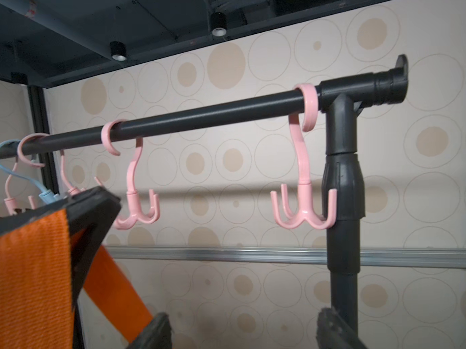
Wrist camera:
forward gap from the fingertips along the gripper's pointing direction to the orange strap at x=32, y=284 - 1 cm
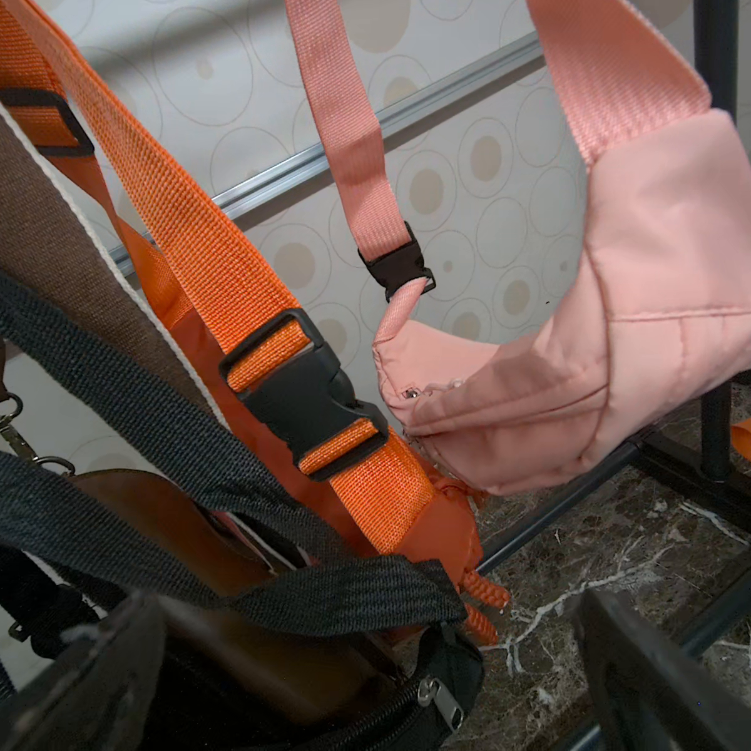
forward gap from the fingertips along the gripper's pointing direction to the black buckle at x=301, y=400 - 7 cm
